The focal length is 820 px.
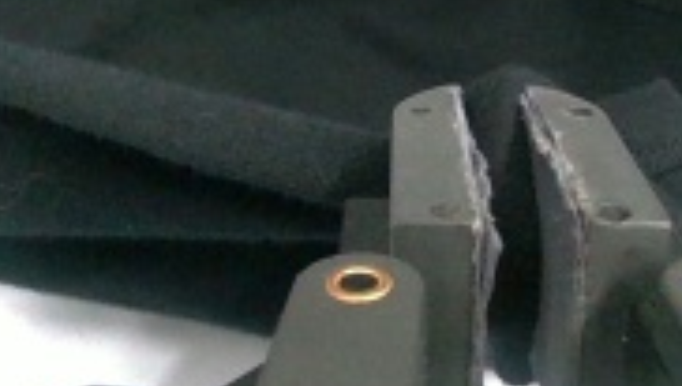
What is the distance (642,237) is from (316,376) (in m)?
0.037

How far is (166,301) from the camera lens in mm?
186

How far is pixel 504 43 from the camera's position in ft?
0.790

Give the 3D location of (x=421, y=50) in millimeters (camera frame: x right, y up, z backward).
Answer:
(24, 42, -238)

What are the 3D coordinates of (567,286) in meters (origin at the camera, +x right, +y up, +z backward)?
(0.024, -0.010, -0.084)

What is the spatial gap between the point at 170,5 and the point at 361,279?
18.9 cm

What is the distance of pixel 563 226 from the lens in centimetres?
8.6

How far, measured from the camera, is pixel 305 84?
230 millimetres

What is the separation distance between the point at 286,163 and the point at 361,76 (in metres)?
0.094

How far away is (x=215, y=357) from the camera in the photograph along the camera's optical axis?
18.8 centimetres

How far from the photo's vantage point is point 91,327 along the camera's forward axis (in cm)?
19.1

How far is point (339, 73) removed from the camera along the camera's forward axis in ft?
0.763

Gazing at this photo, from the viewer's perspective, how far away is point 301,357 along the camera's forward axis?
66 millimetres

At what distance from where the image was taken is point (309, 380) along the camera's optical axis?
0.063 m

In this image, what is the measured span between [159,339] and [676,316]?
0.141m

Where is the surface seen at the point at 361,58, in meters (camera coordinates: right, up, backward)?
(0.006, 0.040, -0.235)
